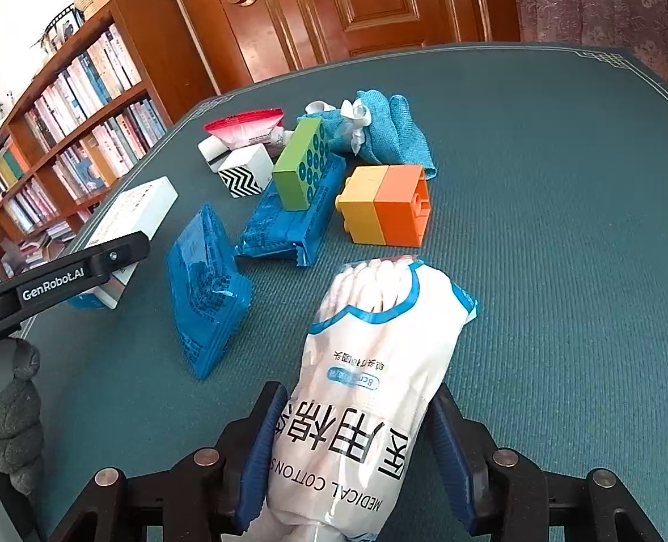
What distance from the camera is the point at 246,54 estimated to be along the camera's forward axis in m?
0.816

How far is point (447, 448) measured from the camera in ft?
0.266

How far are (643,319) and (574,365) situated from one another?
4.6 cm

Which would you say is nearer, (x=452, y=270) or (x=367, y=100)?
(x=452, y=270)

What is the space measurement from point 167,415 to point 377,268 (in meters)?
0.134

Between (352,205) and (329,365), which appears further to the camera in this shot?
(352,205)

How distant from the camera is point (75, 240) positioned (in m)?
0.377

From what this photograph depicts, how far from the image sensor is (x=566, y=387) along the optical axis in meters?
0.108

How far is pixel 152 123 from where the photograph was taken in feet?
2.846

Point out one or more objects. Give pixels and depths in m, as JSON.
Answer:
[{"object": "green block", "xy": [300, 165], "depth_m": 0.181}, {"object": "teal cloth", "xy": [388, 133], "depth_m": 0.193}, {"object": "yellow-orange block", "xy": [385, 207], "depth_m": 0.169}]

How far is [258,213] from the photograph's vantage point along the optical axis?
0.211m

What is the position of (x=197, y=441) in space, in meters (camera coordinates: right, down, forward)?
(-0.066, 0.079, 0.142)

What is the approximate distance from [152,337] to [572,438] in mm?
230

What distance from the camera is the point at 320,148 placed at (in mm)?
210

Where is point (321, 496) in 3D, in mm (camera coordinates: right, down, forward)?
(-4, 57, 76)

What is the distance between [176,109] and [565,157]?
0.884 metres

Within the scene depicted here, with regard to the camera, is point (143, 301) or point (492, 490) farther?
point (143, 301)

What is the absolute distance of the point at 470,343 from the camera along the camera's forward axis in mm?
136
